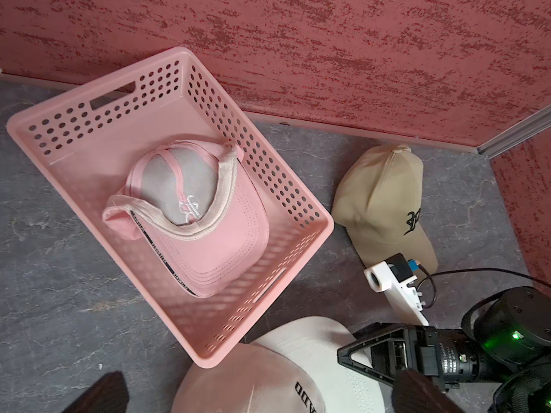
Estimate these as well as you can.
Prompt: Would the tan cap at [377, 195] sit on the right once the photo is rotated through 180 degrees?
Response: no

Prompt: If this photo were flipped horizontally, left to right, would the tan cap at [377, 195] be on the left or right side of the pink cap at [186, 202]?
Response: left

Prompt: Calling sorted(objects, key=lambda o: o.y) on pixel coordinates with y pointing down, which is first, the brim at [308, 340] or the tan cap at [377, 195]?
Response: the tan cap

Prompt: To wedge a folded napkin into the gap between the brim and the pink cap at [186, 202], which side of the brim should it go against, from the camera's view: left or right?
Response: left

